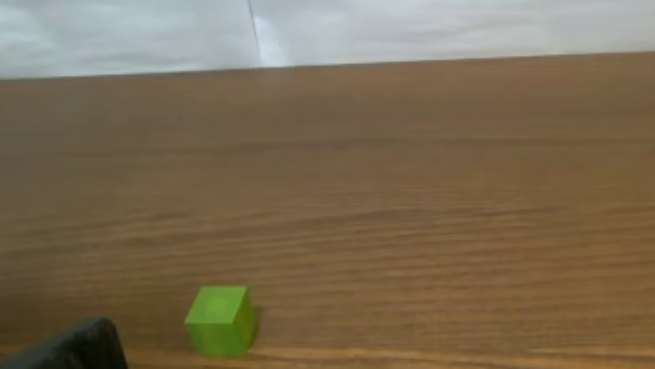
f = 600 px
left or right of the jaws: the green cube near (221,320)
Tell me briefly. Looks like left.
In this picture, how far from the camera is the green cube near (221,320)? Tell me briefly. Close to 307 mm.
